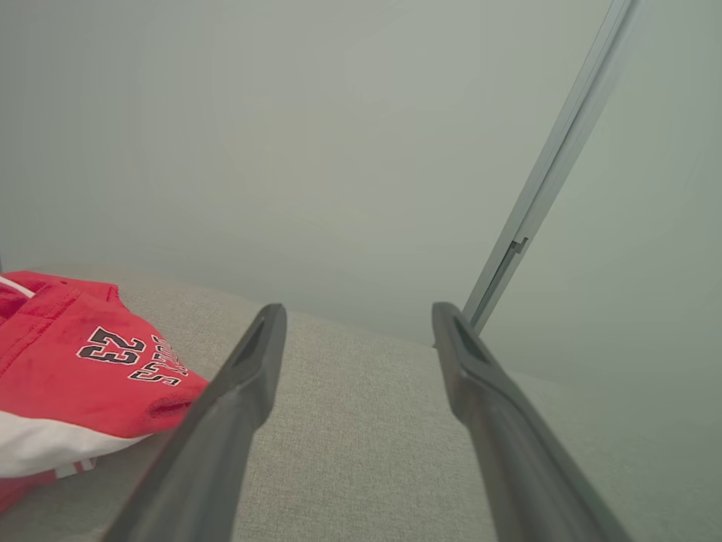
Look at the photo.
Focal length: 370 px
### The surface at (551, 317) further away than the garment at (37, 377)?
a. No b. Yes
b. Yes

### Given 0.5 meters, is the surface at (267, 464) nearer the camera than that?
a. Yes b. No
a. Yes

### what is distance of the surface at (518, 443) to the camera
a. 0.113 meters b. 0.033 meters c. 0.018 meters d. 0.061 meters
d. 0.061 meters

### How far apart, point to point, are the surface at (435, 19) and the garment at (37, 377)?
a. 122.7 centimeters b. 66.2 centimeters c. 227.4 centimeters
b. 66.2 centimeters

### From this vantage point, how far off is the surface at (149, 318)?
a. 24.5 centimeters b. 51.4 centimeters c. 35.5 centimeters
c. 35.5 centimeters

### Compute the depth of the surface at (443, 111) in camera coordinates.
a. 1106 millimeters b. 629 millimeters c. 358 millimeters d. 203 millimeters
b. 629 millimeters

